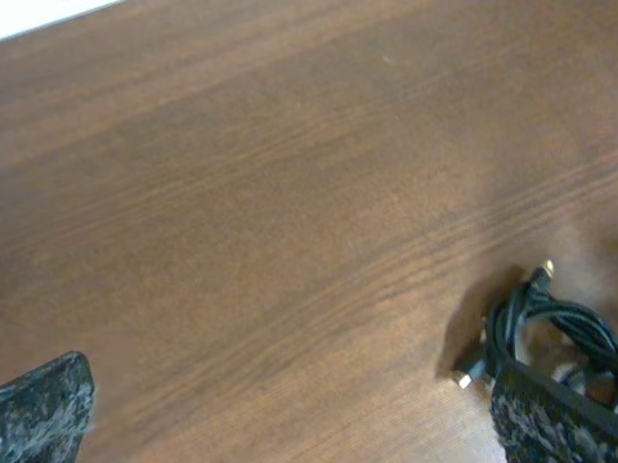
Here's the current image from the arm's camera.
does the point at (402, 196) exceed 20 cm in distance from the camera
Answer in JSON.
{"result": true}
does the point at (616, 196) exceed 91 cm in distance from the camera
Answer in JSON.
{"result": false}
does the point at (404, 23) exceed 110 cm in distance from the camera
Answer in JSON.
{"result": false}
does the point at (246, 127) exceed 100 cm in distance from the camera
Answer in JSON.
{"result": false}
